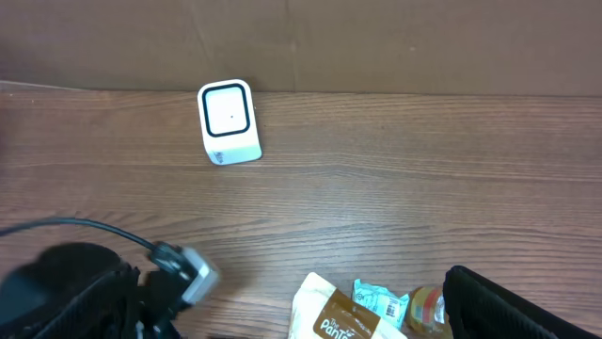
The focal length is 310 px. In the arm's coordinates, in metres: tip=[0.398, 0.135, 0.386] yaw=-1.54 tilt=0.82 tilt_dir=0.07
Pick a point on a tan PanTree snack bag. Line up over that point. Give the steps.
Tan PanTree snack bag: at (329, 316)
Spot straight below the gripper: (308, 290)
Offset right in the image ≈ 0.028 m
Offset up in the image ≈ -0.033 m
Image right, in the arm's axes = (cos(yaw), sin(yaw)) = (cos(-1.54), sin(-1.54)) = (0.031, -1.000)
Image up, in the arm's axes = (-sin(yaw), cos(yaw)) = (1.000, 0.031)
Move = offset right × image right + offset up × image up = 0.028 × (0.031, -1.000) + (-0.033) × (1.000, 0.031) = (-0.032, -0.029) m
Target = tip + move = (0.398, 0.135) + (-0.032, -0.029) = (0.366, 0.106) m
Length of the move = √((-0.032)² + (-0.029)²) = 0.043 m
Lined up to begin with (within 0.02 m)? 0.043 ≥ 0.02, so no
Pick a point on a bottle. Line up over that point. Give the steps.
Bottle: at (427, 319)
Spot straight below the gripper: (308, 290)
Offset right in the image ≈ 0.142 m
Offset up in the image ≈ -0.032 m
Image right, in the arm's axes = (cos(yaw), sin(yaw)) = (cos(-1.54), sin(-1.54)) = (0.031, -1.000)
Image up, in the arm's axes = (-sin(yaw), cos(yaw)) = (1.000, 0.031)
Move = offset right × image right + offset up × image up = 0.142 × (0.031, -1.000) + (-0.032) × (1.000, 0.031) = (-0.028, -0.143) m
Target = tip + move = (0.398, 0.135) + (-0.028, -0.143) = (0.370, -0.008) m
Length of the move = √((-0.028)² + (-0.143)²) = 0.146 m
Lined up to begin with (within 0.02 m)? 0.146 ≥ 0.02, so no
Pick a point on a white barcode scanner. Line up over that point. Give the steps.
White barcode scanner: at (227, 112)
Spot straight below the gripper: (308, 290)
Offset right in the image ≈ -0.132 m
Offset up in the image ≈ 0.269 m
Image right, in the arm's axes = (cos(yaw), sin(yaw)) = (cos(-1.54), sin(-1.54)) = (0.031, -1.000)
Image up, in the arm's axes = (-sin(yaw), cos(yaw)) = (1.000, 0.031)
Move = offset right × image right + offset up × image up = -0.132 × (0.031, -1.000) + 0.269 × (1.000, 0.031) = (0.265, 0.140) m
Target = tip + move = (0.398, 0.135) + (0.265, 0.140) = (0.663, 0.275) m
Length of the move = √(0.265² + 0.140²) = 0.300 m
Lined up to begin with (within 0.02 m)? 0.300 ≥ 0.02, so no
